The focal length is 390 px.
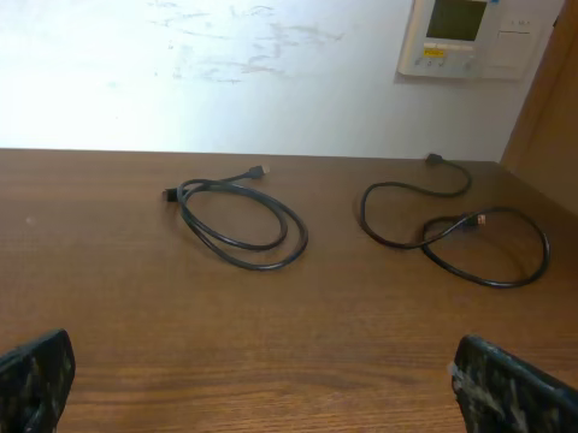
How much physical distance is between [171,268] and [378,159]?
0.427 metres

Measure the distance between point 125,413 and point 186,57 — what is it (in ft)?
1.481

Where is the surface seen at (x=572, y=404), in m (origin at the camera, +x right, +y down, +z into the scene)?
(0.045, 0.030, 0.065)

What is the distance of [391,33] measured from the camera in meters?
0.573

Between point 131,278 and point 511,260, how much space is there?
40.8 centimetres

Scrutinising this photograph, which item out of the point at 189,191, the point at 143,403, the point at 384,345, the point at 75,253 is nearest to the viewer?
the point at 143,403

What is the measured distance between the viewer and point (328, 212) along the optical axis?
0.495 m

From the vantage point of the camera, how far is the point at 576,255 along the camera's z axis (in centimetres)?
48.1

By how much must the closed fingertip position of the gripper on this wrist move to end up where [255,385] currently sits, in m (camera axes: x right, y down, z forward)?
(-0.018, 0.085, 0.179)

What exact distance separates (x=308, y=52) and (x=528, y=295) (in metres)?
0.411

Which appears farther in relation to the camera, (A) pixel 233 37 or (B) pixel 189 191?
(A) pixel 233 37

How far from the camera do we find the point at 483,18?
583mm

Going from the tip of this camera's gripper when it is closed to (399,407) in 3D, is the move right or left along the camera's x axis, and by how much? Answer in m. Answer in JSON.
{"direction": "right", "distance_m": 0.082}

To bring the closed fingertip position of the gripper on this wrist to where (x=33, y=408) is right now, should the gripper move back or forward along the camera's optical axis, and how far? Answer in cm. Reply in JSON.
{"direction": "back", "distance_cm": 1.8}

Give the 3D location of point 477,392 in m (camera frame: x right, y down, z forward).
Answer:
(0.041, 0.039, 0.088)

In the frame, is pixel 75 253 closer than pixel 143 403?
No

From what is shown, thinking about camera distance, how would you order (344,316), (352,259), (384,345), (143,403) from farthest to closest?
(352,259)
(344,316)
(384,345)
(143,403)

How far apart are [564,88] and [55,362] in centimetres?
74.5

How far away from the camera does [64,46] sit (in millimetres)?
491

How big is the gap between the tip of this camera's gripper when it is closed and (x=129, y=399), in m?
0.204

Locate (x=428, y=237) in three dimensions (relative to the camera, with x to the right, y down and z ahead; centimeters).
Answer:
(16.4, 2.5, 47.4)

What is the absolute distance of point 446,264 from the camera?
1.393 ft

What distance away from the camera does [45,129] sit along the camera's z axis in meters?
0.540

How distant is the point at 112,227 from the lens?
1.345 feet

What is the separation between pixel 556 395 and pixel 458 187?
0.592m

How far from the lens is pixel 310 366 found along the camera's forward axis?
0.294 m

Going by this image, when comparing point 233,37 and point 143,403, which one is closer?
point 143,403
